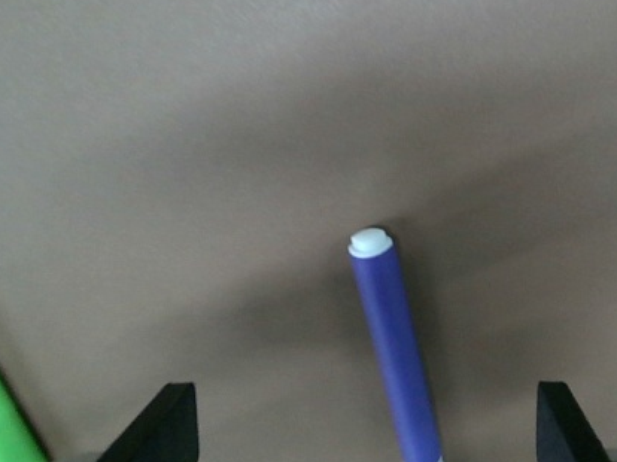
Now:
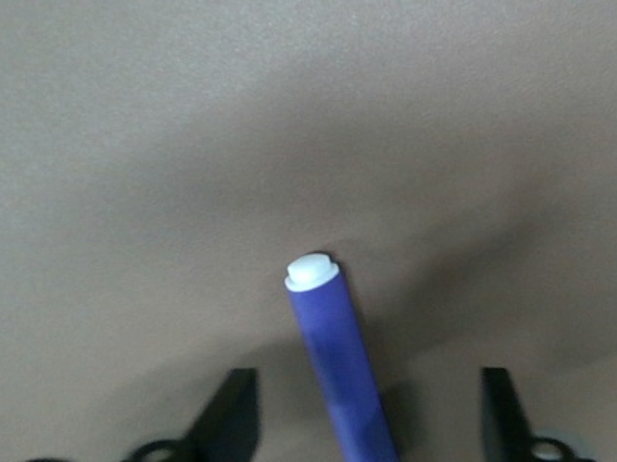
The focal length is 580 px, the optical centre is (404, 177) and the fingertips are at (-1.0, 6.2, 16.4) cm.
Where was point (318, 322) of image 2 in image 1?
[373, 285]
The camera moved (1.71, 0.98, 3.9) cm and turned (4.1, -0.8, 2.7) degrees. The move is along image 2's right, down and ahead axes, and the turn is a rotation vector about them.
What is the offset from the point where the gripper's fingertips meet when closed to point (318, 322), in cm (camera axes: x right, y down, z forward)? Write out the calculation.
Match in image 1: (373, 285)
Lens distortion: small
Corrected for the turn = (373, 285) rotated by (-4.1, 0.8, -2.7) degrees = (387, 330)
Parallax in x = 387 - 318 = 69 px
Pixels from centre = 387 - 404 = -17 px
Depth = (focal length * move right - pixels from centre * move ahead) / parallax = (580 * 1.71 - (-17) * 3.9) / 69 = (991.8 - (-66.3)) / 69 = 1058.1 / 69 = 15.3 cm
Right of the camera = (x - centre x) * depth / focal length = (318 - 404) * 15.3 / 580 = -2.3 cm
Down from the camera = (y - centre y) * depth / focal length = (322 - 177) * 15.3 / 580 = 3.8 cm
From the fingertips = (right, down, depth) - fingertips = (-2.3, 3.8, 15.3) - (-1.0, 6.2, 16.4) = (-1.3, -2.4, -1.1) cm
If I closed now, would that point be between the fingertips? no
